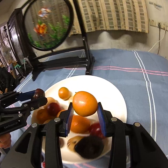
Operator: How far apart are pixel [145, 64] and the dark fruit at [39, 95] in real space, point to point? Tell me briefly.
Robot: roughly 14.7 in
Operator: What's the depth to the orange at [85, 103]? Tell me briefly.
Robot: I'd estimate 3.9 in.
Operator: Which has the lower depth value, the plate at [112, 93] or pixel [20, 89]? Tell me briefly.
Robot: I'd say the plate at [112, 93].
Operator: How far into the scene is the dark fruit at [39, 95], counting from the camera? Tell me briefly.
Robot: It's roughly 5.6 in from the lens.
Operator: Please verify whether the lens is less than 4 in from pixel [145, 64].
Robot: no
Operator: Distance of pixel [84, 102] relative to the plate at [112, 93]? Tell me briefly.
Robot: The distance is about 4.7 in.
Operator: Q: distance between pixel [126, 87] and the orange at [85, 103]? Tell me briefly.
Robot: Around 6.7 in.
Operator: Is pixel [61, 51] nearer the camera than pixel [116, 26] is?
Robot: yes
